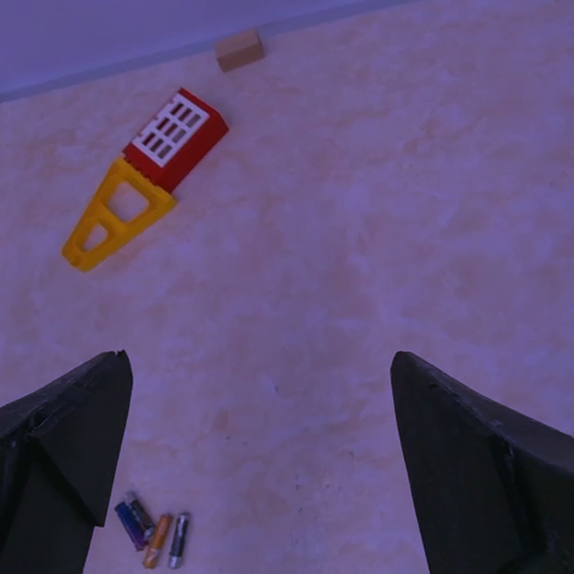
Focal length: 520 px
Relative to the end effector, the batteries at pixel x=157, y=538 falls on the left.
